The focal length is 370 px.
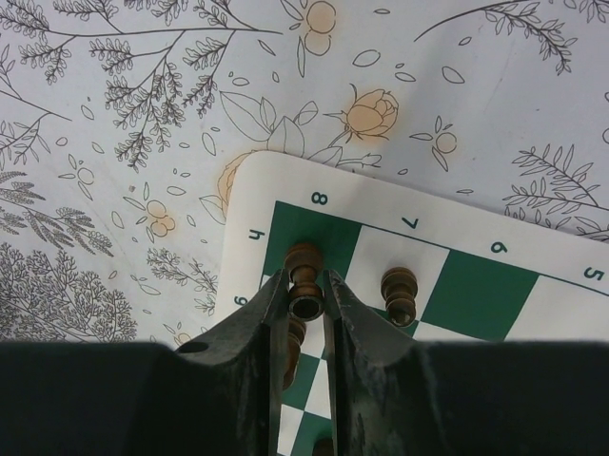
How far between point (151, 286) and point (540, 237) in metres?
0.177

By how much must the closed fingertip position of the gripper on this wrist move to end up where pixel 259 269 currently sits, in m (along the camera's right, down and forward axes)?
(-0.021, -0.002, 0.022)

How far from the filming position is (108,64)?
15.1 centimetres

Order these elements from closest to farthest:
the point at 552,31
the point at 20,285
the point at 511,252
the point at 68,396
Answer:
the point at 68,396 < the point at 552,31 < the point at 511,252 < the point at 20,285

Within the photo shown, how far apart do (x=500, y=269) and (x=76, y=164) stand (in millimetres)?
192

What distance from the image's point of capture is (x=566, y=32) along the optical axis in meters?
0.120

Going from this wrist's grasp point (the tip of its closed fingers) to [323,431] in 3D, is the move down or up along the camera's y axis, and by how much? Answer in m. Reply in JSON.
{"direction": "down", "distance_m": 0.090}

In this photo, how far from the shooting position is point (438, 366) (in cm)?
3.2

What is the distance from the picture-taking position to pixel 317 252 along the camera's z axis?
15.8 centimetres

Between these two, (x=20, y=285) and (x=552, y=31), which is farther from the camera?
(x=20, y=285)

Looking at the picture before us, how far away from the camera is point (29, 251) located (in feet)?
0.638

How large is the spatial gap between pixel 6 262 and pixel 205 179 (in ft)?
0.433

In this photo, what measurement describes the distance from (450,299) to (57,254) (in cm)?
19.5

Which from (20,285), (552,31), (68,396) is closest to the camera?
(68,396)

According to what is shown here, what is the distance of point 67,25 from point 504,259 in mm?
200

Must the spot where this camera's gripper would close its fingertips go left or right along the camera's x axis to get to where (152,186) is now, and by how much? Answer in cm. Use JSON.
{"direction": "left", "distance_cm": 6.8}

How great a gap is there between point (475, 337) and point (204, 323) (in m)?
0.130

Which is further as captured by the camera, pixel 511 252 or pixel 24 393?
pixel 511 252

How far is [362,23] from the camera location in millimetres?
129

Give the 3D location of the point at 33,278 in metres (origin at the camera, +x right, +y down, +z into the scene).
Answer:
(-0.150, 0.026, 0.201)

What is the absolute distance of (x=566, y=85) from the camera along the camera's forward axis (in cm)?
12.5

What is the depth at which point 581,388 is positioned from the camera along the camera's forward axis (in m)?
0.030

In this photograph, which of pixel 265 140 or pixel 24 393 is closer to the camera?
pixel 24 393

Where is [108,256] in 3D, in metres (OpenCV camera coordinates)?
(-0.100, 0.012, 0.186)

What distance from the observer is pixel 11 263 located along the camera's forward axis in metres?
0.200

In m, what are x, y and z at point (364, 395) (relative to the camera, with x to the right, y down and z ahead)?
(0.007, 0.021, 0.048)

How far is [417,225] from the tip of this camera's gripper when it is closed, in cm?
5.1
